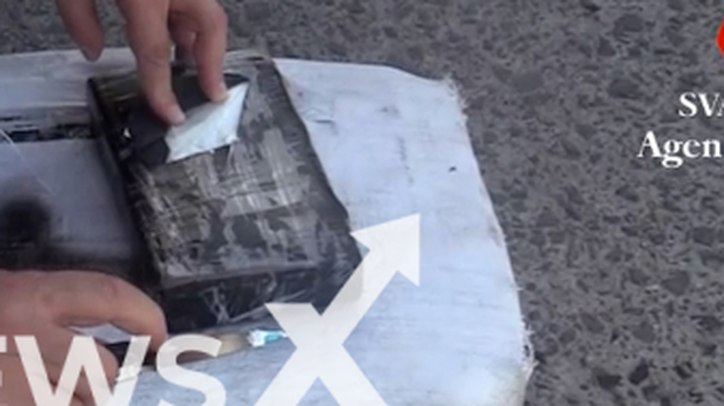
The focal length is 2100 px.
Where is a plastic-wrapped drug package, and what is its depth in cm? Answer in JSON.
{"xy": [228, 205], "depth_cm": 140.9}
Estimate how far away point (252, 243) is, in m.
1.388
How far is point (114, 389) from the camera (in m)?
1.375
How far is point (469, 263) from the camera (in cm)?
143.9
